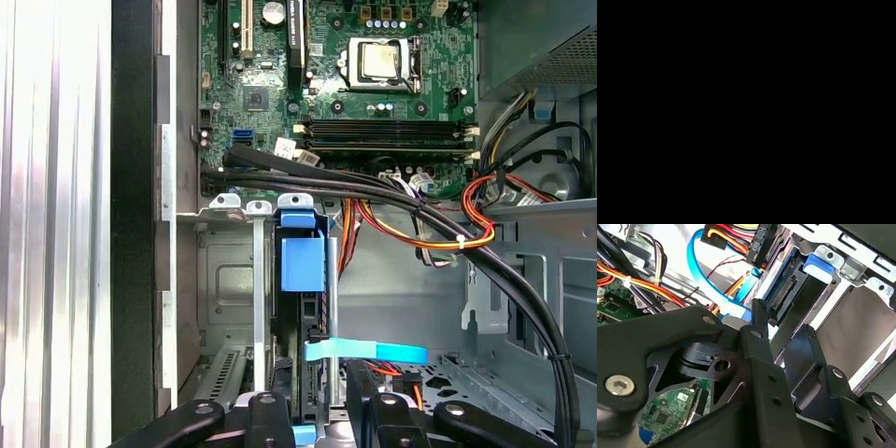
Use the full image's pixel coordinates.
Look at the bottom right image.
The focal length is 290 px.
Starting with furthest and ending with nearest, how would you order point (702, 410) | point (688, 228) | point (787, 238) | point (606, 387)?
1. point (702, 410)
2. point (688, 228)
3. point (787, 238)
4. point (606, 387)

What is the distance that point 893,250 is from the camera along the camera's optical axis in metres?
0.137

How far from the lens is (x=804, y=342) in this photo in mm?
145

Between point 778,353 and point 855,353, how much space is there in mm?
77

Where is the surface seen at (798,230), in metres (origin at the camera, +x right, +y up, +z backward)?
(0.026, 0.052, -0.142)

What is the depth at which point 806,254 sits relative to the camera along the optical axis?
15.9 cm

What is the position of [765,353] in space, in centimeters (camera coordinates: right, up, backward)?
(0.7, -0.7, -11.0)

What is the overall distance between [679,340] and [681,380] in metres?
0.023

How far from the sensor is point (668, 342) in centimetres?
9.1

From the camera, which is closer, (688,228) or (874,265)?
(874,265)

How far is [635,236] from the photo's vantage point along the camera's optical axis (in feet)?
0.921

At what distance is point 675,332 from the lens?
0.316 feet

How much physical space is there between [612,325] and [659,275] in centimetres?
19.5

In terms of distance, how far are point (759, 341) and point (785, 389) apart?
3.3 cm

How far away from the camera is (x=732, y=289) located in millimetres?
265

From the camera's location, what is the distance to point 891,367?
0.168m

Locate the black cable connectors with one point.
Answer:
(781, 296)

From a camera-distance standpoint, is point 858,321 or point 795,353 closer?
point 795,353
